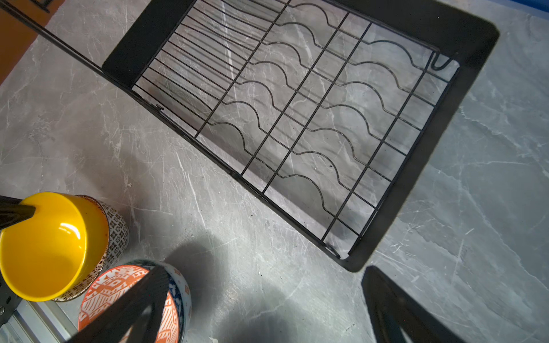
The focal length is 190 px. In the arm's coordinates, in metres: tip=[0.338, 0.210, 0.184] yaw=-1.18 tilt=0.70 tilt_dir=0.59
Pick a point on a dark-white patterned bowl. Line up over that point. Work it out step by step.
Dark-white patterned bowl: pixel (117, 229)
Where the gripper would land: (286, 234)
Offset right in the image ~ -0.218 m
Offset up in the image ~ 0.009 m
Image right, in the arm's axes = (cos(yaw), sin(yaw)) = (cos(-1.18), sin(-1.18)) = (0.381, -0.925)
Image up, in the arm's axes = (-sin(yaw), cos(yaw)) = (0.925, 0.381)
Move = offset right * image right + offset up * image up = -0.218 * (0.381, -0.925) + 0.009 * (0.925, 0.381) = (-0.075, 0.205) m
New position = tip + move = (0.338, 0.210) + (-0.075, 0.205) = (0.263, 0.415) m
Distance to move = sqrt((-0.075)**2 + 0.205**2) = 0.218 m
Lined up before the move (within 0.02 m)? 0.218 >= 0.02, so no
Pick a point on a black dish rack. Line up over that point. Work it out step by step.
Black dish rack: pixel (463, 26)
Where the gripper would land: (286, 234)
Offset right in the image ~ 0.209 m
Offset up in the image ~ 0.218 m
Image right, in the arm's axes = (cos(yaw), sin(yaw)) = (cos(-1.18), sin(-1.18)) = (0.381, -0.925)
Image up, in the arm's axes = (-sin(yaw), cos(yaw)) = (0.925, 0.381)
Move = offset right * image right + offset up * image up = 0.209 * (0.381, -0.925) + 0.218 * (0.925, 0.381) = (0.281, -0.110) m
New position = tip + move = (0.338, 0.210) + (0.281, -0.110) = (0.619, 0.100) m
Distance to move = sqrt(0.281**2 + (-0.110)**2) = 0.302 m
Lined up before the move (within 0.02 m)? 0.302 >= 0.02, so no
